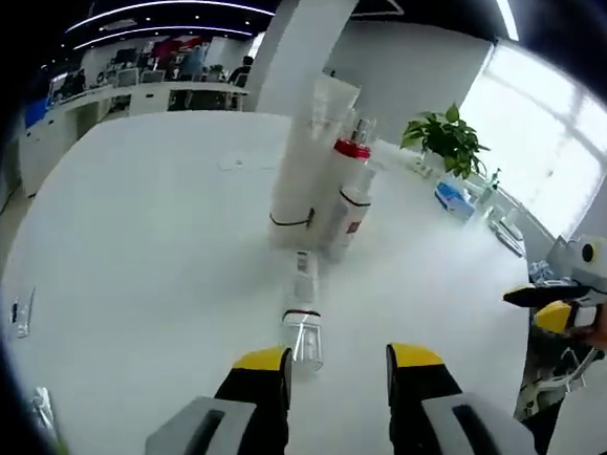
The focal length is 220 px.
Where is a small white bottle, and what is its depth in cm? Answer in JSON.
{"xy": [354, 201], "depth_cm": 21.2}
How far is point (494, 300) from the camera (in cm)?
33.7
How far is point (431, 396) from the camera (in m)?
0.063
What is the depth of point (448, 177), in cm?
81.8
